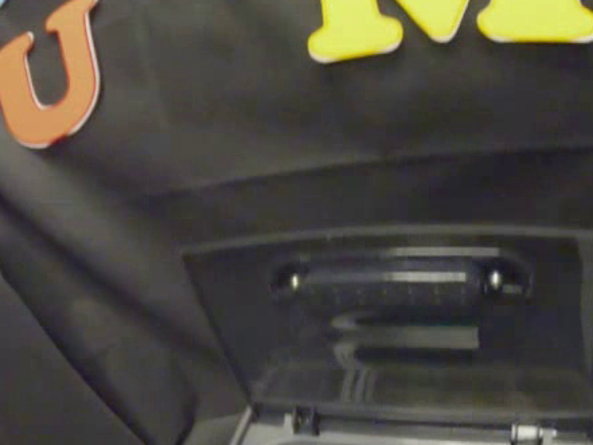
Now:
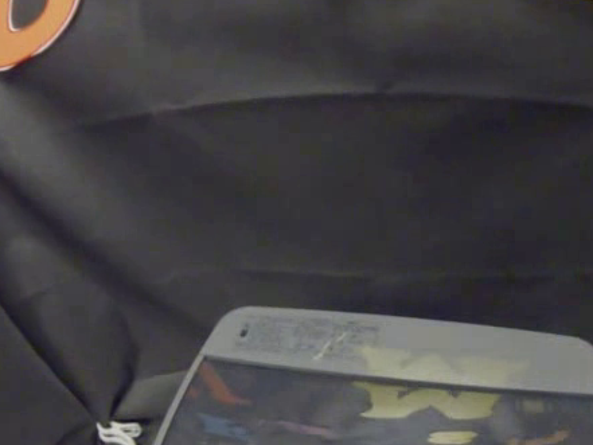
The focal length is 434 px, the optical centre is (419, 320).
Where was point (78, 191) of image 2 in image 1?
[128, 258]
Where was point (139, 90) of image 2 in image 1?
[170, 169]
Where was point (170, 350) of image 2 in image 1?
[225, 396]
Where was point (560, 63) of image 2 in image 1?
[541, 111]
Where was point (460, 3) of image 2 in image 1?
[439, 66]
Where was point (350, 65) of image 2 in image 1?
[354, 136]
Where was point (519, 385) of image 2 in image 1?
moved
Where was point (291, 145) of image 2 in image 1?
[314, 211]
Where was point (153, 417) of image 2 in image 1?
out of view
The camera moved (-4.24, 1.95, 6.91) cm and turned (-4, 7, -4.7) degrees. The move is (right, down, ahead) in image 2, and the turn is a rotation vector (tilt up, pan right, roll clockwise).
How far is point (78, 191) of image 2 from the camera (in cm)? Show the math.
Match in image 1: (128, 258)
Lens distortion: too large to triangulate
Estimated depth ~ 50.0 cm
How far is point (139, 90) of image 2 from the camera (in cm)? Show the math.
Match in image 1: (170, 169)
Lens distortion: too large to triangulate
Estimated depth ~ 39.9 cm
